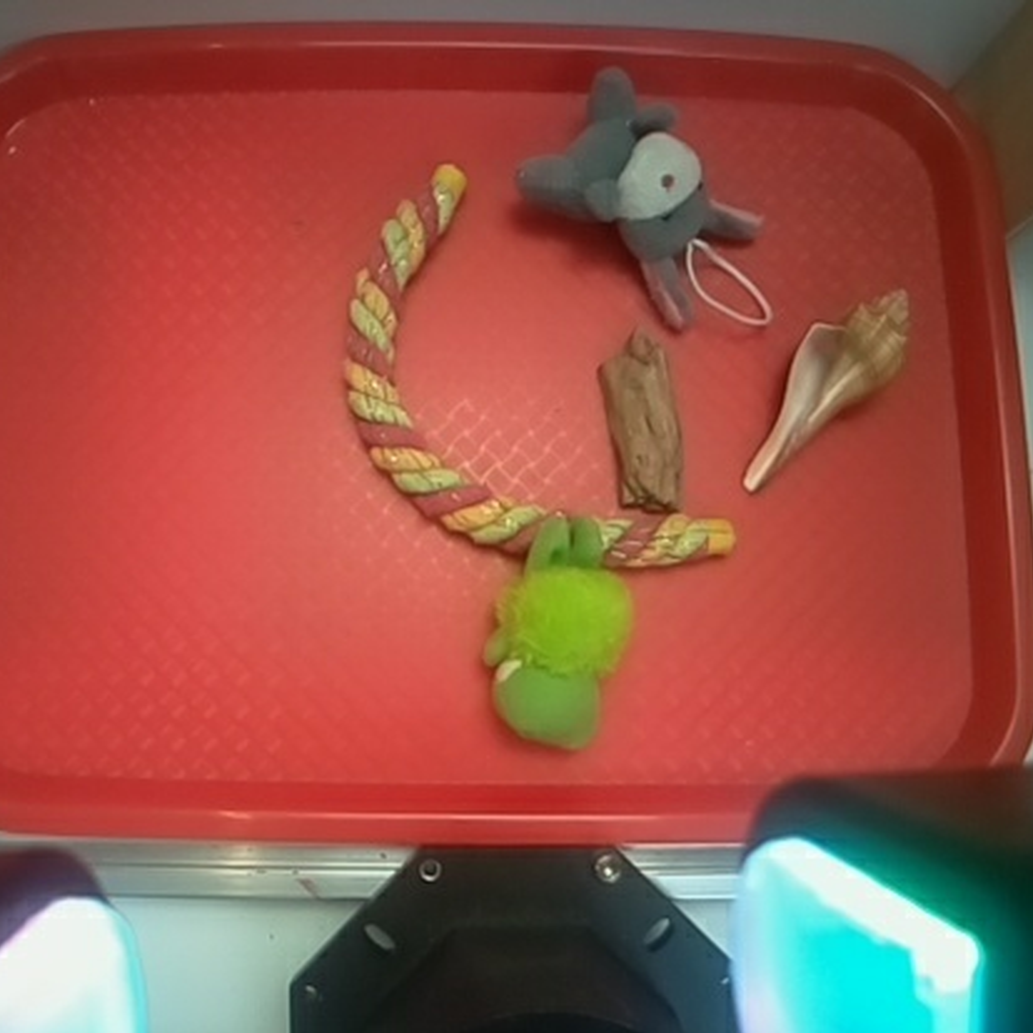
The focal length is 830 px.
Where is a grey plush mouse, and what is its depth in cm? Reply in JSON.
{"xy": [652, 188], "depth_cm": 27.3}
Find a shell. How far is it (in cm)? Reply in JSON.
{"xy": [832, 390], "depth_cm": 28.5}
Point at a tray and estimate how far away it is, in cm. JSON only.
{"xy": [140, 647], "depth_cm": 29.2}
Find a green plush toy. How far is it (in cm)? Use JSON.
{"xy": [557, 642], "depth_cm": 26.0}
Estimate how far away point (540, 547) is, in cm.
27.2
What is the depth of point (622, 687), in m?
0.29
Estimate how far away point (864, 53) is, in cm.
30.5
